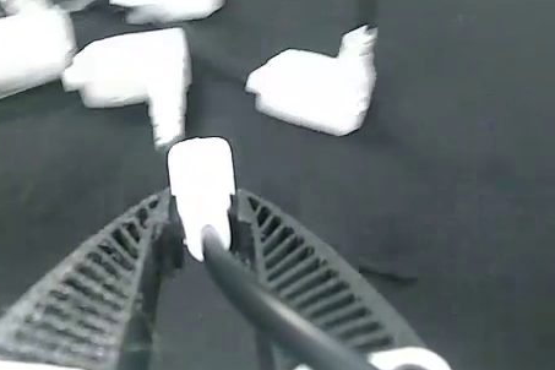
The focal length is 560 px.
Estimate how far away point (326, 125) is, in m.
0.28
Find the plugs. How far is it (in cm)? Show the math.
Position in the image: (135, 67)
Edges: (82, 99), (188, 85)
Span in the image = √((188 − 82)² + (99 − 85)²) = 107 px
Physical span ≈ 5.3 cm
Depth = focal length × physical span / span in the image = 560 × 5.3 / 107 = 27.7 cm
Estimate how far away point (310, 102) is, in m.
0.28
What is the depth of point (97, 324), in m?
0.08
